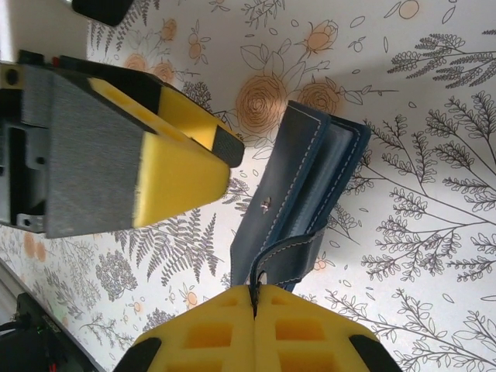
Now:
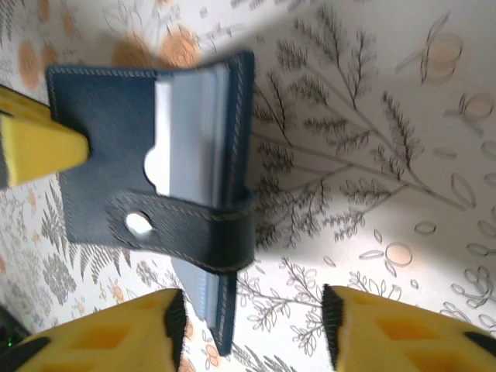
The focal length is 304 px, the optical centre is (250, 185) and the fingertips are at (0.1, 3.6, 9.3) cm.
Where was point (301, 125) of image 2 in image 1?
[441, 181]
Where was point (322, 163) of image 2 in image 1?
[457, 215]
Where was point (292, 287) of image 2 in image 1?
[403, 316]
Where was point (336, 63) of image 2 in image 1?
[486, 139]
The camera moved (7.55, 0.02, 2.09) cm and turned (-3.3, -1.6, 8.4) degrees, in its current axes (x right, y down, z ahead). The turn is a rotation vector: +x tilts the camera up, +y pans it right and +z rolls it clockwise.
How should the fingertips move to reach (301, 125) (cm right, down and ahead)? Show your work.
Match in image 1: (441, 181)
Lens distortion: small
With the camera's turn undone = (441, 181) rotated by (3.3, 1.6, -8.4) degrees = (450, 134)
Disparity in x = 450 - 301 = 149 px
Pixels from centre = 450 - 250 = 200 px
Depth = (focal length × move right - pixels from centre × move ahead) / disparity = (304 × 7.55 - 200 × 2.09) / 149 = (2295.2 - 418) / 149 = 1877.2 / 149 = 12.6 cm
Right of the camera = (x - centre x) × depth / focal length = (301 - 250) × 12.6 / 304 = 2.1 cm
Down from the camera = (y - centre y) × depth / focal length = (125 - 185) × 12.6 / 304 = -2.5 cm
Offset = (right, down, depth) - fingertips = (2.1, -2.5, 12.6) - (0.1, 3.6, 9.3) = (2.0, -6.1, 3.3) cm
Is that point where the fingertips would close? no
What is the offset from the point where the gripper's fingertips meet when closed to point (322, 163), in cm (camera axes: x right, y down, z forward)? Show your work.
Match in image 1: (457, 215)
Lens distortion: small
With the camera's turn undone = (457, 215) rotated by (3.3, 1.6, -8.4) degrees = (470, 166)
Disparity in x = 470 - 322 = 148 px
Pixels from centre = 470 - 250 = 220 px
Depth = (focal length × move right - pixels from centre × move ahead) / disparity = (304 × 7.55 - 220 × 2.09) / 148 = (2295.2 - 459.8) / 148 = 1835.4 / 148 = 12.4 cm
Right of the camera = (x - centre x) × depth / focal length = (322 - 250) × 12.4 / 304 = 2.9 cm
Down from the camera = (y - centre y) × depth / focal length = (163 - 185) × 12.4 / 304 = -0.9 cm
Offset = (right, down, depth) - fingertips = (2.9, -0.9, 12.4) - (0.1, 3.6, 9.3) = (2.8, -4.5, 3.1) cm
Is that point where the fingertips would close? no
